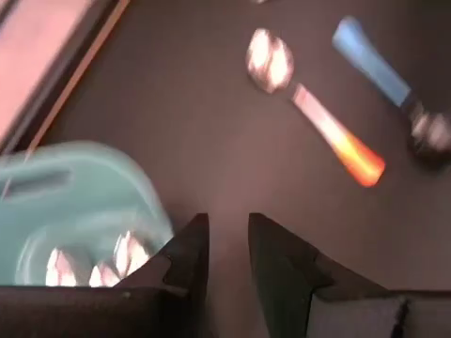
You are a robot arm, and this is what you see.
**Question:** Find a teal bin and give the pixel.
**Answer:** (37,207)

